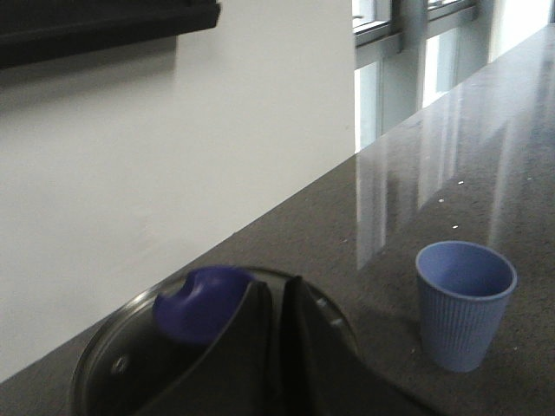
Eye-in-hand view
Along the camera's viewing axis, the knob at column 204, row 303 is 24.1 cm out.
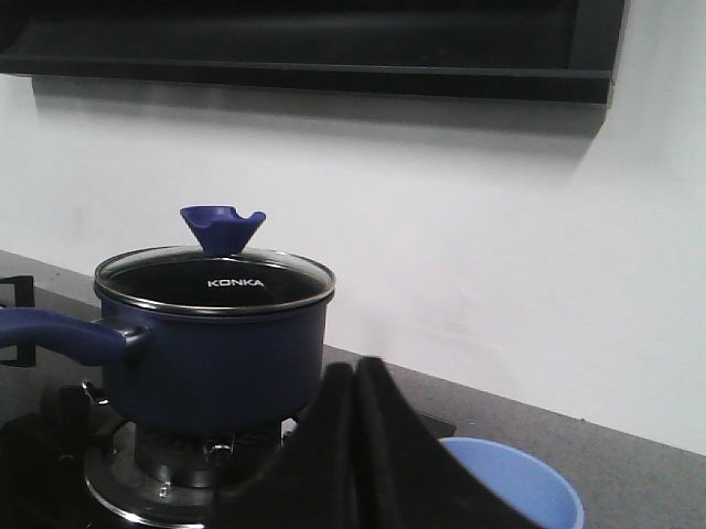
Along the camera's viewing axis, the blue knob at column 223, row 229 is 38.2 cm out.
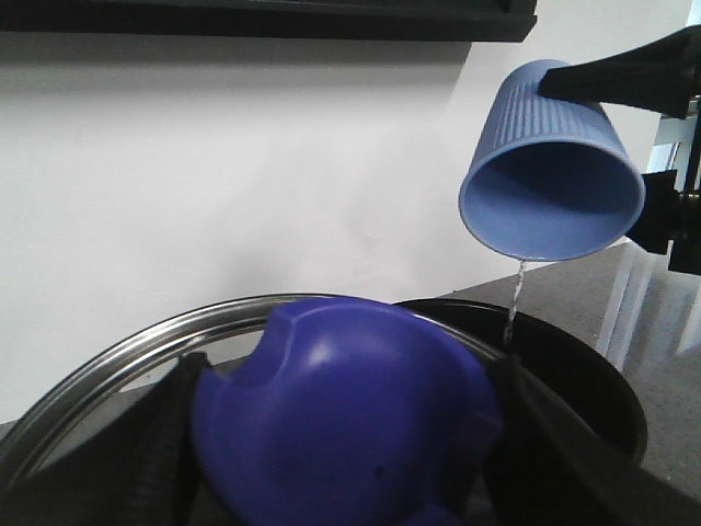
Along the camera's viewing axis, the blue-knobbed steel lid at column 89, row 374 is 16.2 cm out.
